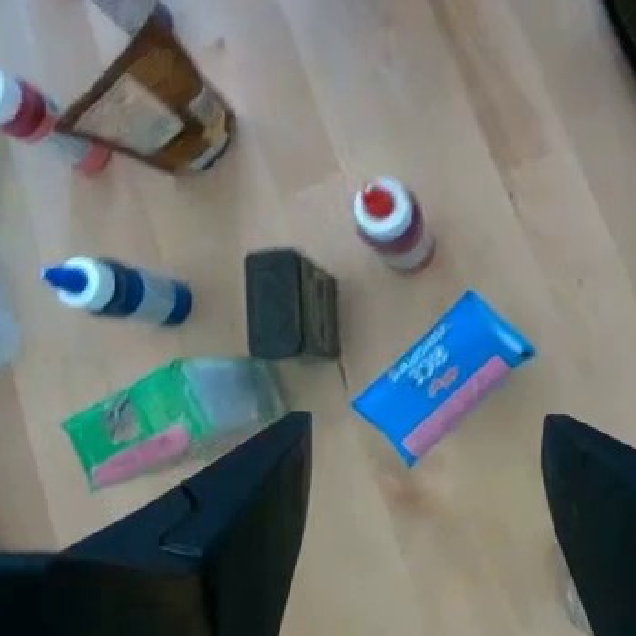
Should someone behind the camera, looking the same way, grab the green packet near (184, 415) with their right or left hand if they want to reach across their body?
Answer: right
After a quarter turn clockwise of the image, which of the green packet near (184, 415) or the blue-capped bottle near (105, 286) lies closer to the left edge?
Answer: the green packet
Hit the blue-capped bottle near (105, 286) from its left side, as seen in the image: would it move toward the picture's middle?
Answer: yes
